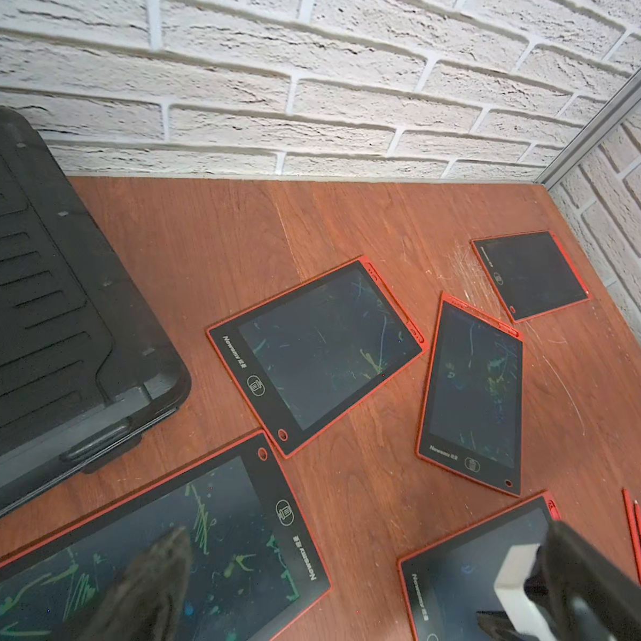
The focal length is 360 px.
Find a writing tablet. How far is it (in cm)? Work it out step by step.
Location: (312, 348)
Edge pixels: (282, 294), (357, 402)
Apparent size = √((357 − 282)² + (402 − 294)²) = 131 px
Actual size ≈ 14.2 cm
Depth = focal length × actual size ÷ apparent size = 360 × 14.2 ÷ 131 = 39.0 cm
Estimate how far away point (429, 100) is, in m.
0.49
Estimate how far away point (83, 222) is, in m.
0.29
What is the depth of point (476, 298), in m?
0.53
